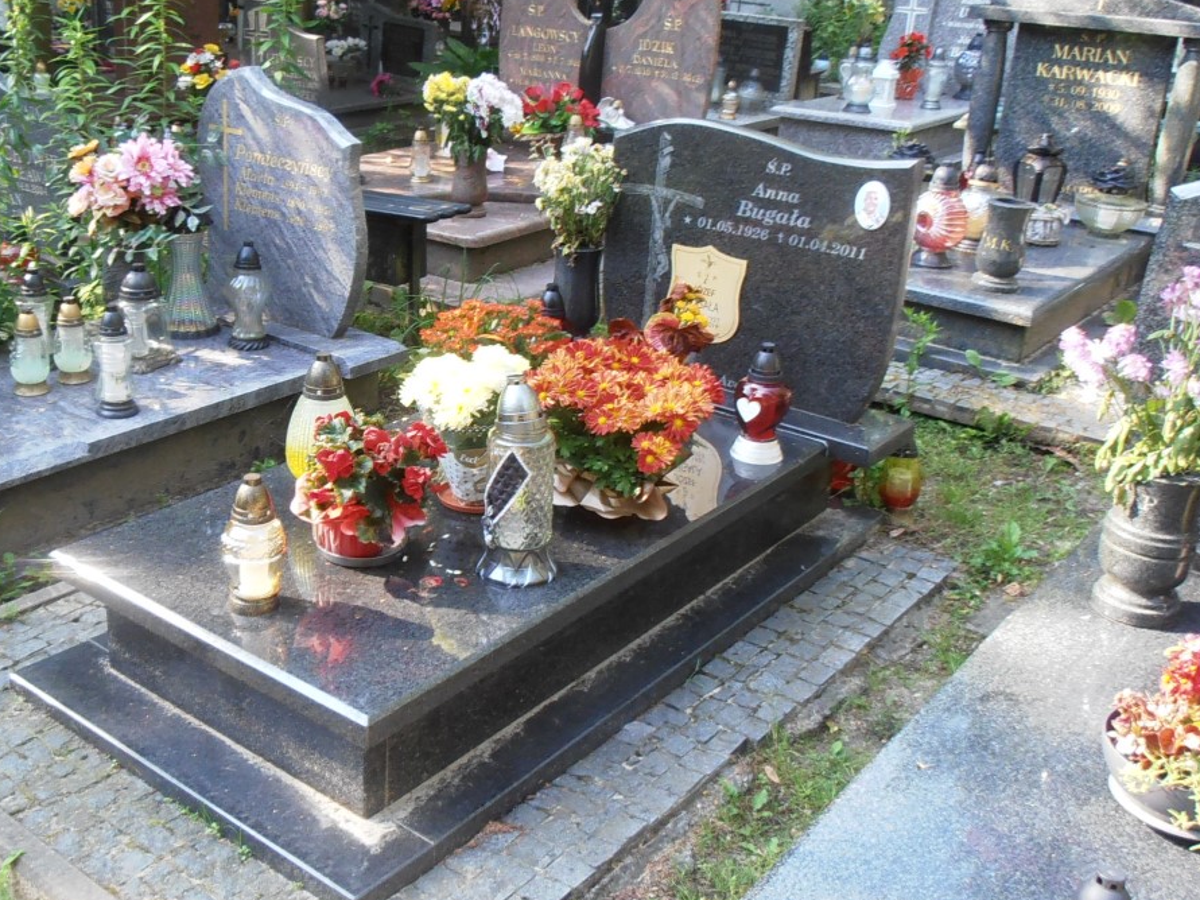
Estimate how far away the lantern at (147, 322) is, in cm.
389.3
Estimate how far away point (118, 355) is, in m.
3.584
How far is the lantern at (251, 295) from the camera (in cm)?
420.1
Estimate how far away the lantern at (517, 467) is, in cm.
249.0
